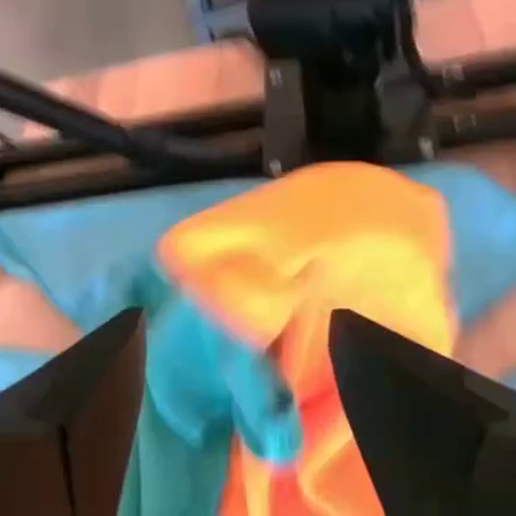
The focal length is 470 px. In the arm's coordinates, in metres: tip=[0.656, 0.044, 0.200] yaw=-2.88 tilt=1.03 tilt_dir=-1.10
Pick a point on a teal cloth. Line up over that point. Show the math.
Teal cloth: at (75, 245)
Spot straight below the gripper: (323, 473)
Gap right in the picture ≈ -0.187 m
Gap up in the picture ≈ 0.201 m
Picture right, in the arm's axes = (cos(yaw), sin(yaw)) = (cos(-2.88), sin(-2.88)) = (-0.966, -0.259)
Picture up, in the arm's axes = (-sin(yaw), cos(yaw)) = (0.259, -0.966)
Move = gap right · picture right + gap up · picture up = -0.187 · (-0.966, -0.259) + 0.201 · (0.259, -0.966) = (0.233, -0.146) m
New position = tip + move = (0.656, 0.044) + (0.233, -0.146) = (0.889, -0.102) m
Length of the move = √(0.233² + (-0.146)²) = 0.275 m
Lined up before moving (within 0.02 m)? 0.275 ≥ 0.02, so no
